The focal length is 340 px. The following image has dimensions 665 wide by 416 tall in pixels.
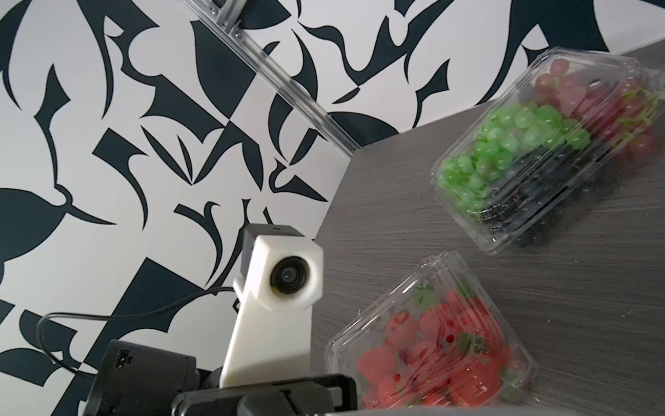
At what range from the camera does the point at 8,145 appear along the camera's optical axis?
0.545 meters

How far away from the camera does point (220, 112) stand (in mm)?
754

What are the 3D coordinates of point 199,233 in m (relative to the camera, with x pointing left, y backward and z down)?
(0.284, -0.710, 0.051)

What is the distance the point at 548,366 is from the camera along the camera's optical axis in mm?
318

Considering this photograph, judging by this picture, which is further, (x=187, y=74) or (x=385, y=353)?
(x=187, y=74)

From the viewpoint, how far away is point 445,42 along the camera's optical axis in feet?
1.913

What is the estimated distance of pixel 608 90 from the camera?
345mm

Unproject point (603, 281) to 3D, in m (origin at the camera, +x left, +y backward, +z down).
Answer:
(-0.245, -0.325, 0.064)

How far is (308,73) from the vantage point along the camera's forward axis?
0.788m

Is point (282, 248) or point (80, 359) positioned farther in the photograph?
point (80, 359)

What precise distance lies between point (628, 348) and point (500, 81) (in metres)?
0.428

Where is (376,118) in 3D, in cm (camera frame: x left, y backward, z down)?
(-9.7, -80.9, -18.6)

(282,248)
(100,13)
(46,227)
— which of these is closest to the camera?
(282,248)

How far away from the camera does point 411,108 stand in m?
0.732

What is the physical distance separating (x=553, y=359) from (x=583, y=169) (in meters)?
0.167

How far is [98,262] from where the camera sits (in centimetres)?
60.2

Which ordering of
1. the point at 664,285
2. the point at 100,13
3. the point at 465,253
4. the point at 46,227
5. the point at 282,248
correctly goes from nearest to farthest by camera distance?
the point at 282,248, the point at 664,285, the point at 465,253, the point at 46,227, the point at 100,13

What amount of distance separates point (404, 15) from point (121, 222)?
60.1cm

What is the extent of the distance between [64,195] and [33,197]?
0.044 metres

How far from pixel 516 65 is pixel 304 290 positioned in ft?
1.786

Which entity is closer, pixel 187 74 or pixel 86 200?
pixel 86 200

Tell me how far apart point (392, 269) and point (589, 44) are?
1.259ft

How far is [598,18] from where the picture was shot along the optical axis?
1.532 feet
